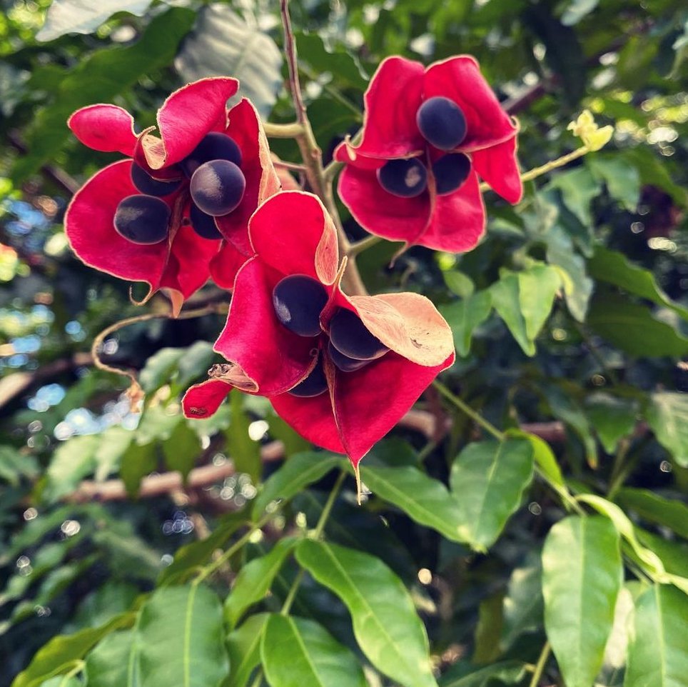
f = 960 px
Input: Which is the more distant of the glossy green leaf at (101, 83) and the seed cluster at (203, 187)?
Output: glossy green leaf
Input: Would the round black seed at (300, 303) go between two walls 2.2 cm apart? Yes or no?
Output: Yes
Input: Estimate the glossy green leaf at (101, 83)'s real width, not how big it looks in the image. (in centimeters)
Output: 2.1
